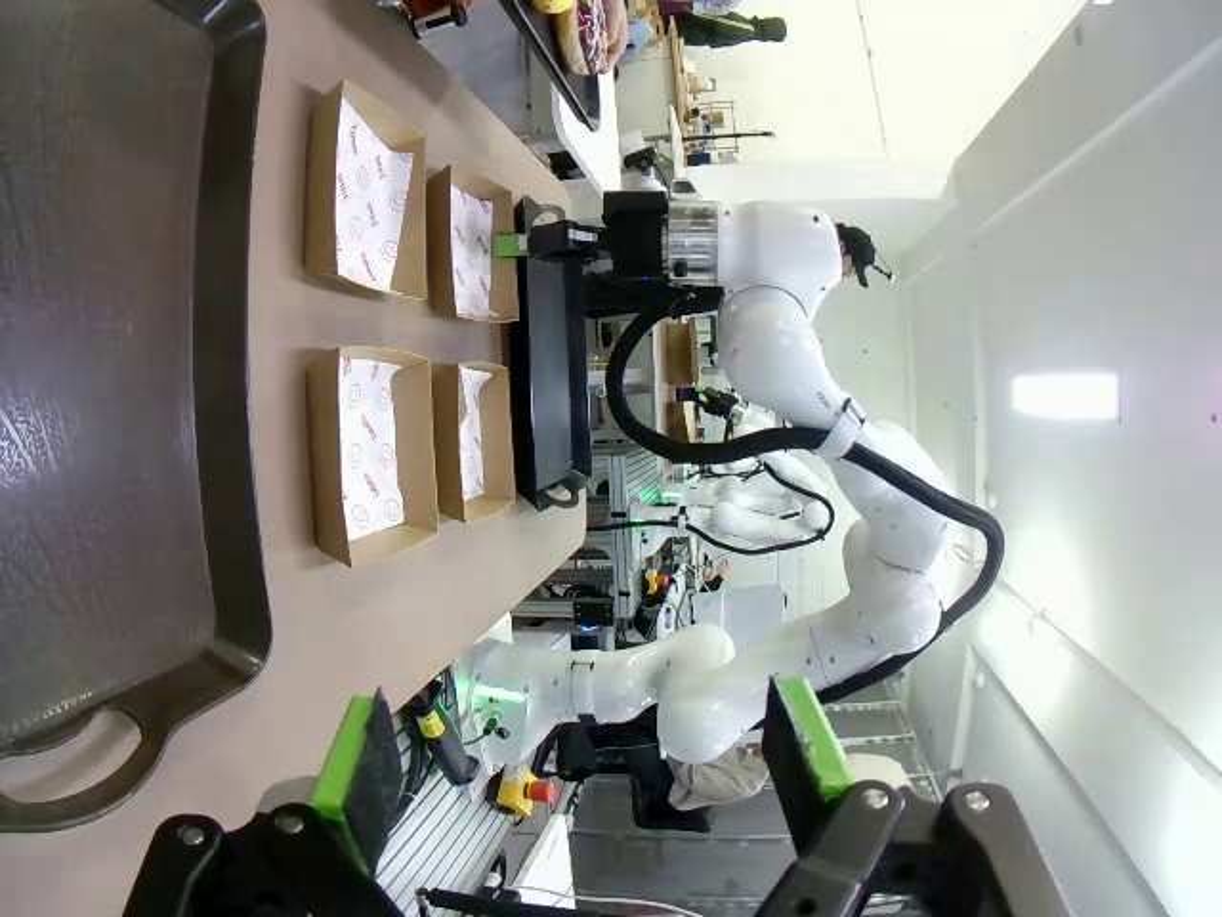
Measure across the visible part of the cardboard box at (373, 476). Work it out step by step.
True size ≈ 15.3 cm
Opposite edges: (367, 349), (378, 559)
Size in the image = √((378 − 367)² + (559 − 349)²) = 210 px
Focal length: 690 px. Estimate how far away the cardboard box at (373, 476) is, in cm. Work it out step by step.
Depth = focal length × true size / size in the image = 690 × 15.3 / 210 = 50.3 cm
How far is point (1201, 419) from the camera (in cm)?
165.1
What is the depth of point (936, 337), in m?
4.208
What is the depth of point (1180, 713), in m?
1.615
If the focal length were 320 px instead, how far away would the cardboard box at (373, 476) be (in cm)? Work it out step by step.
Depth = focal length × true size / size in the image = 320 × 15.3 / 210 = 23.3 cm
